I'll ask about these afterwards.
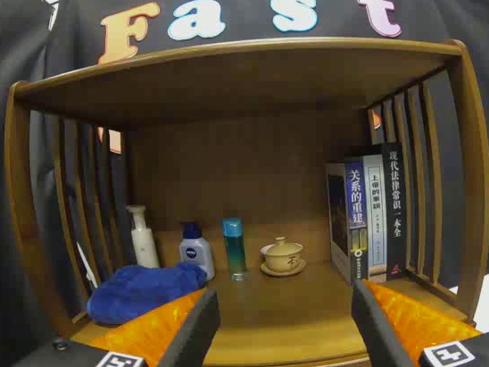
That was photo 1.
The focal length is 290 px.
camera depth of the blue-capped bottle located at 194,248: 0.571 m
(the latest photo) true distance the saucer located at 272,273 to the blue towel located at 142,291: 0.266 m
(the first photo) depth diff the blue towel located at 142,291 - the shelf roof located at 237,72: 0.086 m
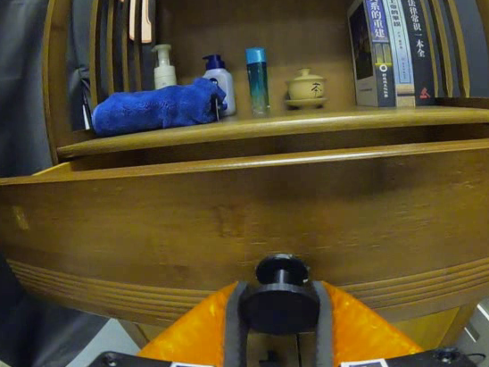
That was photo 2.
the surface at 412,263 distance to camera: 0.144 m
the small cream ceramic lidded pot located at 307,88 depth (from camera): 0.513 m
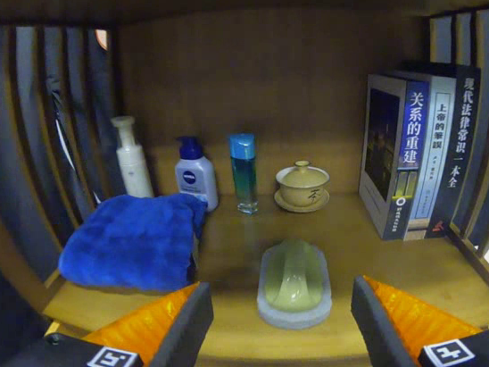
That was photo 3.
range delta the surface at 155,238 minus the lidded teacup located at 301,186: -0.100 m
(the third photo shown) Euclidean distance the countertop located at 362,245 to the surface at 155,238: 0.275 m
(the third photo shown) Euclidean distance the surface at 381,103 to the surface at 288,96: 0.157 m
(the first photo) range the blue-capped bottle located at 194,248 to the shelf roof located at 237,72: 0.399 m
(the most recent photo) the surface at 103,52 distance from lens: 0.411 m
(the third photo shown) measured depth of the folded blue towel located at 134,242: 0.326 m
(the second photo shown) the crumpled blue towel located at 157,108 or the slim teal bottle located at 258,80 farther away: the slim teal bottle
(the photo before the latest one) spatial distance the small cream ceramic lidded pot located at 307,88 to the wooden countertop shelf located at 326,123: 0.291 m
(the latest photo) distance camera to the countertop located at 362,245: 0.375 m
